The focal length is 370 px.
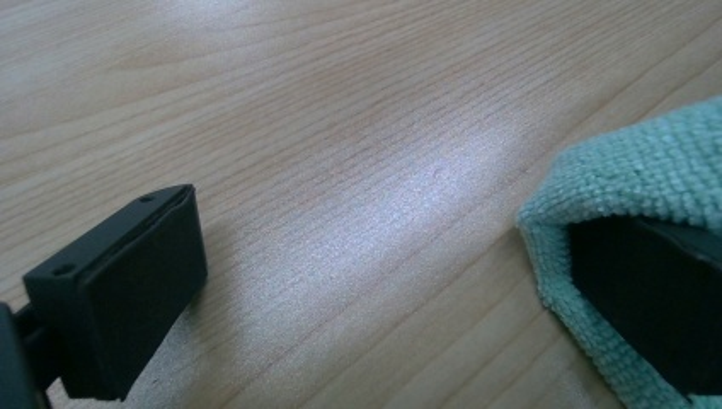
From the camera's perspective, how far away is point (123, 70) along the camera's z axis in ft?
0.391

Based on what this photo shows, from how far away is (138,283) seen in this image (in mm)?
63

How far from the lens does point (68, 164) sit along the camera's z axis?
0.345 feet

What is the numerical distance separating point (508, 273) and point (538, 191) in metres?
0.024

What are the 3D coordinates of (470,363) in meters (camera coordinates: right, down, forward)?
(0.026, 0.038, 0.087)

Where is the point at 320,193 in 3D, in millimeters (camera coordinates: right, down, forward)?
(-11, -3, 103)

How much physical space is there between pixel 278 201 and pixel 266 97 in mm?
36

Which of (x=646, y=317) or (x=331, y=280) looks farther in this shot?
(x=331, y=280)

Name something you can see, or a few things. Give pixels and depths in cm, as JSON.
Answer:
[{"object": "fabric", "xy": [630, 205], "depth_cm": 6.5}]

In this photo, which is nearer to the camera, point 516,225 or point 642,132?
point 642,132

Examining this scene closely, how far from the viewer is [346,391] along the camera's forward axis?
0.084 m

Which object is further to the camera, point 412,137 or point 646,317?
point 412,137

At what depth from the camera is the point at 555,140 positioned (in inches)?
4.41

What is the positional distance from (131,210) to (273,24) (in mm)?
88

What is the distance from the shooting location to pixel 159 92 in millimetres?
116

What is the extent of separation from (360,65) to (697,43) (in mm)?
120

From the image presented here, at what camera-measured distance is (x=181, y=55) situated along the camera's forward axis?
0.122 metres

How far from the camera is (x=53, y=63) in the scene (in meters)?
0.119
